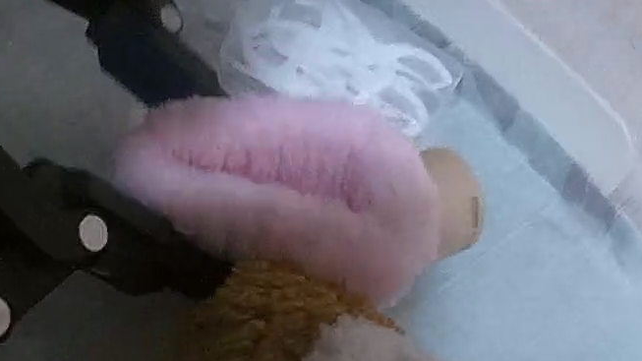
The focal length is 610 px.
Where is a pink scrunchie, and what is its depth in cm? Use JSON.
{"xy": [282, 164], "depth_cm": 12.1}
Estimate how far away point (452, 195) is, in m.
0.15
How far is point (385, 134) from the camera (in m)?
0.12
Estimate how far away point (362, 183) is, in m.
0.12
